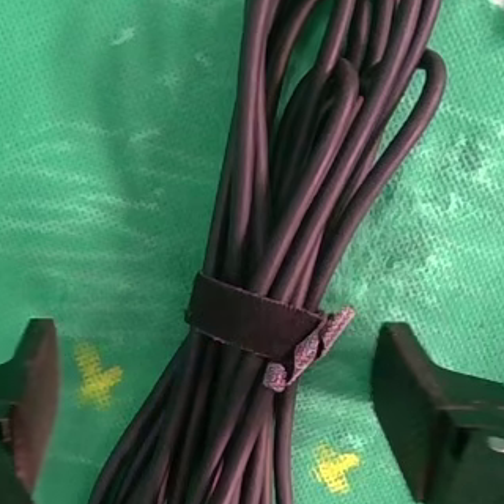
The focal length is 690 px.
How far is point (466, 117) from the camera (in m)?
0.15
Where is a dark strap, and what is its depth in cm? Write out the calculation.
Pixel: (282, 333)
Opposite edges: (188, 320), (324, 352)
Apparent size = √((324 - 188)² + (352 - 320)²) = 140 px
True size ≈ 3.0 cm
Distance from the camera = focal length × true size / apparent size = 690 × 3.0 / 140 = 14.8 cm
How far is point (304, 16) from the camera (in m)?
0.14
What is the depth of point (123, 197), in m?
0.16
